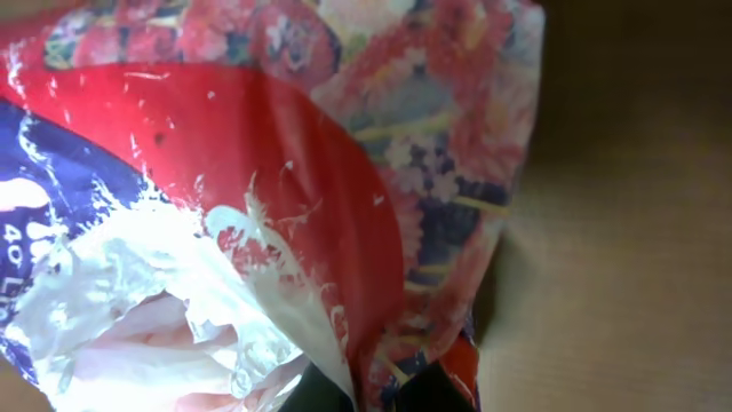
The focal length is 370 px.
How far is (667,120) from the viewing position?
0.292ft

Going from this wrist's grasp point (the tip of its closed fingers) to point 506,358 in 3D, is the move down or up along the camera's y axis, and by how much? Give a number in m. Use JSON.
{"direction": "down", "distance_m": 0.020}

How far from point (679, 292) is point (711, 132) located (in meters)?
0.048

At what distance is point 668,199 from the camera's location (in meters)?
0.097

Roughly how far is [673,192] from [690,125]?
0.058 feet

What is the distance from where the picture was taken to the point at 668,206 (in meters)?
0.098

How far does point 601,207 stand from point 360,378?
0.265 ft

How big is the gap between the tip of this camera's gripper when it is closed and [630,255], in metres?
0.080

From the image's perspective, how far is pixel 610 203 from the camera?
100 millimetres

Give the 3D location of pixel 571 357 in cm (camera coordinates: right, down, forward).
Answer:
(7.1, 5.2, 12.5)

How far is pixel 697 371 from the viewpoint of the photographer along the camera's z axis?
0.383ft

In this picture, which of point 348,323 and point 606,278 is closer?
point 348,323

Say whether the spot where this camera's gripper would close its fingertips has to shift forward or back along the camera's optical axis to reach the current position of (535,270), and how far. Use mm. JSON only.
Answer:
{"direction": "forward", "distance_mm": 19}

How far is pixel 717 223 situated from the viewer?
0.097m

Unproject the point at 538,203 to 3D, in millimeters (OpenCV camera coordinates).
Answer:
(50, 0, 104)

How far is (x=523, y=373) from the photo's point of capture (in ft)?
0.434

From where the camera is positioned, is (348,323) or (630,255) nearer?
(348,323)

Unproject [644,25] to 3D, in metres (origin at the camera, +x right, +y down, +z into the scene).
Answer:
(0.063, -0.040, 0.082)

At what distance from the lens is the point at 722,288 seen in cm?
10.4

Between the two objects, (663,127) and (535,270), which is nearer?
(663,127)

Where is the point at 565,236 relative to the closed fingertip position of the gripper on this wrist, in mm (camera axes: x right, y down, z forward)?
(59, -26, 12)

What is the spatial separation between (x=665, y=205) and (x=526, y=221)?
0.034 meters

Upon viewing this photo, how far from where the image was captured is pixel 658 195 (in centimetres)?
9.7

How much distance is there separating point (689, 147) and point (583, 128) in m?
0.025

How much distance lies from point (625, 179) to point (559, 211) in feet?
0.058
